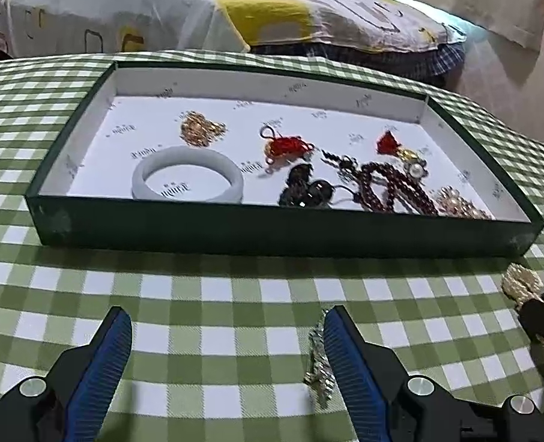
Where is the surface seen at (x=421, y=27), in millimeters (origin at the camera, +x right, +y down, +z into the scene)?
(583, -719, 1179)

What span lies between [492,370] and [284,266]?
13.1cm

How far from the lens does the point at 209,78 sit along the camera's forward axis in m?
0.327

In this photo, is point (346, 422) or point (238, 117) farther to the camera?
point (238, 117)

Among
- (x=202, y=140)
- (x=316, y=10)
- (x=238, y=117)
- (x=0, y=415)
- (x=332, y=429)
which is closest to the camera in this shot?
(x=0, y=415)

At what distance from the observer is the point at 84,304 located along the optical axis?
5.99 inches

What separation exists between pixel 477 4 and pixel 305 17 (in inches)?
48.60

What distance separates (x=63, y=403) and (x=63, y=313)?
3.71 inches

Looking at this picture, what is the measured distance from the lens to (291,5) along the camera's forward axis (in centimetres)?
59.2

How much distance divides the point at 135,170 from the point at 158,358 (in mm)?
125

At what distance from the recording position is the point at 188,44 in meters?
0.542

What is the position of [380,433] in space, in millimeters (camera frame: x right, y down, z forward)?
(25, 46, 69)

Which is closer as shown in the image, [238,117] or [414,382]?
[414,382]

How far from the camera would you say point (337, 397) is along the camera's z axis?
0.467ft

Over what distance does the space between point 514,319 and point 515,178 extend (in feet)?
0.738

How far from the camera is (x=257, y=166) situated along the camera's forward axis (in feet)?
0.854

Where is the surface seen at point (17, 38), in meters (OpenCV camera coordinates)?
(-0.999, -0.747, 1.096)

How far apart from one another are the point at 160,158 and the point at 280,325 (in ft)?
0.451

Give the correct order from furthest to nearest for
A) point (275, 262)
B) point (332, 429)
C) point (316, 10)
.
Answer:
point (316, 10) → point (275, 262) → point (332, 429)

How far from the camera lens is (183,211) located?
0.165 m

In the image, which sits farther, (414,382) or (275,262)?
(275,262)

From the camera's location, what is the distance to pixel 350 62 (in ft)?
2.710

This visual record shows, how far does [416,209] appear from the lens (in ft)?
0.822
